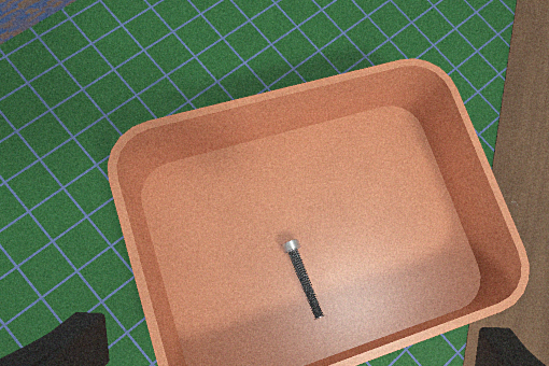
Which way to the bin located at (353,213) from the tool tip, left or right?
Right for the bin located at (353,213).

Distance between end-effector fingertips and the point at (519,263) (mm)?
My estimate: 200 mm.

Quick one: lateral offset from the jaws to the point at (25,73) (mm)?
It comes to 206 mm to the left.

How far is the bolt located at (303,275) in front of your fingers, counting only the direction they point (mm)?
The bolt located at (303,275) is 172 mm ahead.

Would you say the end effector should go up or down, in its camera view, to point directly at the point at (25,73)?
Up, in the camera frame.

